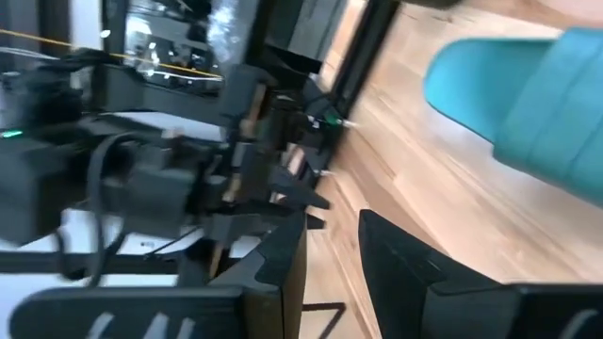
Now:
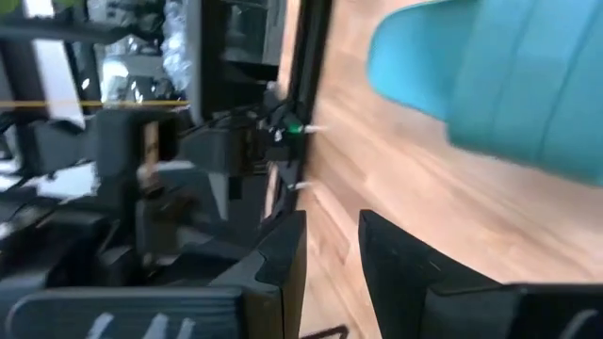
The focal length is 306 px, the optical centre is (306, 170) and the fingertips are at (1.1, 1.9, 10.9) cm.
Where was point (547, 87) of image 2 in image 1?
[586, 127]
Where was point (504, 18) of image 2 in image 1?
[563, 67]
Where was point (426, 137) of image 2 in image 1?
[464, 150]
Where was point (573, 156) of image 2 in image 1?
[593, 182]
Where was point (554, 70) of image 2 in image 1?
[594, 115]
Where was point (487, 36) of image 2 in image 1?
[546, 78]
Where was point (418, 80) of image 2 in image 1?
[471, 100]
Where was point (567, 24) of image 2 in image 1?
out of view
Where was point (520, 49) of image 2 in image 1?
[571, 94]
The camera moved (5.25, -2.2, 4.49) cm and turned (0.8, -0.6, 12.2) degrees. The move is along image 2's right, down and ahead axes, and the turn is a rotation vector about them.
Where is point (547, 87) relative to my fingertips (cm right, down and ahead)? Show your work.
Match in image 1: (586, 127)
Lens distortion: small
Corrected for the turn = (586, 127) rotated by (-0.8, 0.6, -12.2) degrees = (576, 72)
Parallax in x = 576 - 547 = 29 px
Pixels from centre = 576 - 306 = 270 px
Depth = (focal length × move right - pixels from centre × move ahead) / parallax = (306 × 5.25 - 270 × 4.49) / 29 = (1606.5 - 1212.3) / 29 = 394.2 / 29 = 13.6 cm
Right of the camera = (x - centre x) × depth / focal length = (547 - 306) × 13.6 / 306 = 10.7 cm
Down from the camera = (y - centre y) × depth / focal length = (87 - 170) × 13.6 / 306 = -3.7 cm
From the fingertips = (right, down, depth) - fingertips = (10.7, -3.7, 13.6) - (1.1, 1.9, 10.9) = (9.6, -5.6, 2.7) cm
Between the fingers? no
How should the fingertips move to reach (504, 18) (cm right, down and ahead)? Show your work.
Match in image 1: (563, 67)
Lens distortion: small
Corrected for the turn = (563, 67) rotated by (-0.8, 0.6, -12.2) degrees = (540, 19)
Parallax in x = 540 - 504 = 36 px
Pixels from centre = 540 - 306 = 234 px
Depth = (focal length × move right - pixels from centre × move ahead) / parallax = (306 × 5.25 - 234 × 4.49) / 36 = (1606.5 - 1050.66) / 36 = 555.84 / 36 = 15.4 cm
Right of the camera ≈ 10.1 cm
Down from the camera ≈ -7.8 cm
From the fingertips = (right, down, depth) - fingertips = (10.1, -7.8, 15.4) - (1.1, 1.9, 10.9) = (9.0, -9.7, 4.5) cm
Between the fingers? no
